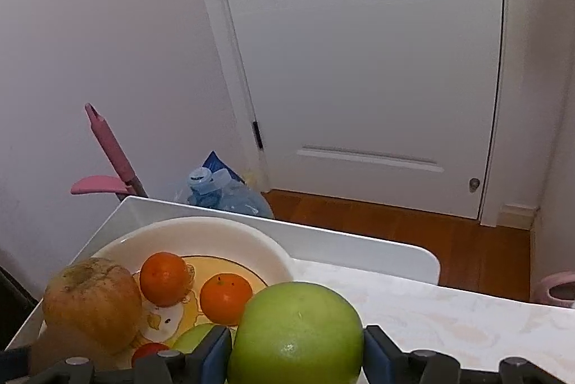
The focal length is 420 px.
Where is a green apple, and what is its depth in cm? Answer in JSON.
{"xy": [295, 365], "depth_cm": 11.5}
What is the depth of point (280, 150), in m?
1.443
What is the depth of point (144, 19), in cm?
89.8
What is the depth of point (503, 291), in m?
1.134
